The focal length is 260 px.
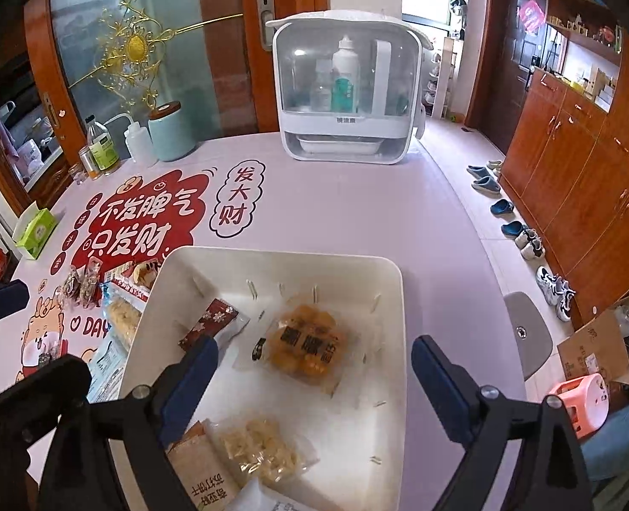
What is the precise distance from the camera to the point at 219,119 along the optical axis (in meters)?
0.610

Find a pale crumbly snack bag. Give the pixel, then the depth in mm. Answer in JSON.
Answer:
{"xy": [262, 446], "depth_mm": 186}

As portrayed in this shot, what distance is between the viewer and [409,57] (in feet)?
1.022

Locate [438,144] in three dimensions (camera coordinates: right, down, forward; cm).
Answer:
(110.0, -99.4, 198.1)

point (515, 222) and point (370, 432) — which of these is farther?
point (515, 222)

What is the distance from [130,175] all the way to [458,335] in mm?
772

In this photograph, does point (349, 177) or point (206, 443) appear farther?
point (349, 177)

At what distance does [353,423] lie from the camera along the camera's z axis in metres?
0.216

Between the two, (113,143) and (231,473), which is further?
(113,143)

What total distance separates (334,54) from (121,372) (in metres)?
0.559

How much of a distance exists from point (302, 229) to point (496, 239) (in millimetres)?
1445

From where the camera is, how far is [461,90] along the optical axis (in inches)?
84.67

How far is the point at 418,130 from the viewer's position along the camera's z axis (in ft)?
1.661

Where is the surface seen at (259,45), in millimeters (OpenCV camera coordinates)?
(-122, -474, 435)

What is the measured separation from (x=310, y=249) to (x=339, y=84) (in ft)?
0.975

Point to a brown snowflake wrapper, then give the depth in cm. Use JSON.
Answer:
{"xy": [212, 322], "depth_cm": 27.4}

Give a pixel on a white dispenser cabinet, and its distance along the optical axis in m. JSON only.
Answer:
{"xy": [345, 86], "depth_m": 0.386}

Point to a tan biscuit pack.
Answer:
(200,488)

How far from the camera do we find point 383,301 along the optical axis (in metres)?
0.261

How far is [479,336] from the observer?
10.40 inches

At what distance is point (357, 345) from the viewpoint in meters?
0.267

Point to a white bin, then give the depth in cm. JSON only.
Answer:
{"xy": [393, 312], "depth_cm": 22.7}

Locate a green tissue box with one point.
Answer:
(37,226)
